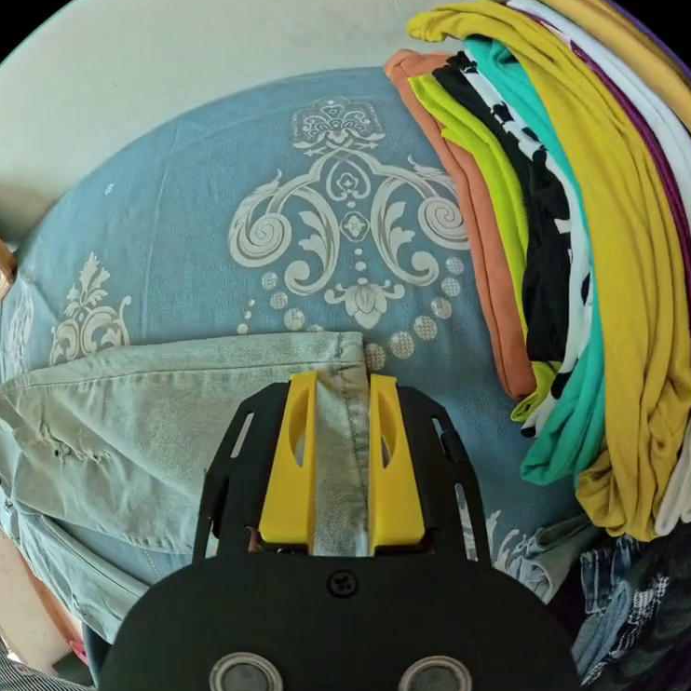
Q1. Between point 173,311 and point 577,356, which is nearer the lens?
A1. point 577,356

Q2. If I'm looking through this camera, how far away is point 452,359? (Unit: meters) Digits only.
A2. 0.184

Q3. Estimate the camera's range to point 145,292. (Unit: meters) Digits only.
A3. 0.232

